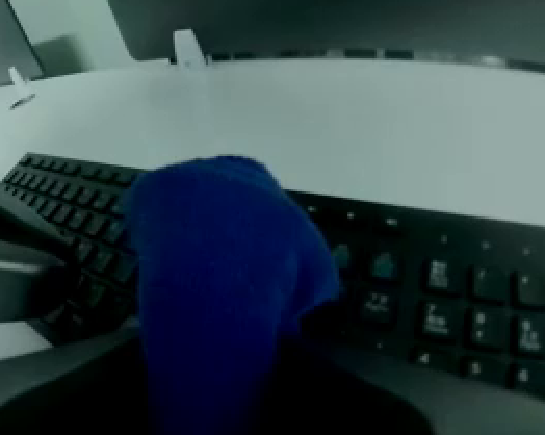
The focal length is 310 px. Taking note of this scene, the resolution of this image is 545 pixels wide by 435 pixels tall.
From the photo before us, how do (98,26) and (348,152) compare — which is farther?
(98,26)

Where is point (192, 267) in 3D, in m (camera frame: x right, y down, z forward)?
(-0.020, 0.013, 0.076)

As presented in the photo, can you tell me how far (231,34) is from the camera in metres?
0.358

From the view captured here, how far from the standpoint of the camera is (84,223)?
18.6 centimetres

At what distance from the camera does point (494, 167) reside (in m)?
0.204

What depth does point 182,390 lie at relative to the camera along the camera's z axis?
0.238 ft

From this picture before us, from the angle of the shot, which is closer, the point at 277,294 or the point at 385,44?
the point at 277,294

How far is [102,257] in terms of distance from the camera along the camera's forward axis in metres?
0.165

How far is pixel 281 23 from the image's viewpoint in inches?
12.87

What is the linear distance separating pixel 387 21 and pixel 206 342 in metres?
0.342

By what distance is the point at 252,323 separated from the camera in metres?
0.080

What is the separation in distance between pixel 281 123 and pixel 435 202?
0.487 feet

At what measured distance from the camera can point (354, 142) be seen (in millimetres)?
244

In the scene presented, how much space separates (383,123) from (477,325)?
184 millimetres

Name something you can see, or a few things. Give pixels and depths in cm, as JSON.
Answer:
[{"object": "keys", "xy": [442, 275], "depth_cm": 13.3}, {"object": "blue cloth", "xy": [217, 325], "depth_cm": 7.6}]

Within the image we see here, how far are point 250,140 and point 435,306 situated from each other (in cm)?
19.6

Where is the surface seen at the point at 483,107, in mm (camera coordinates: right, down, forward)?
(193, -92, 252)

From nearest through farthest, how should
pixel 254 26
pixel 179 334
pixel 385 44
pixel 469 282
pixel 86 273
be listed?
pixel 179 334 < pixel 469 282 < pixel 86 273 < pixel 385 44 < pixel 254 26
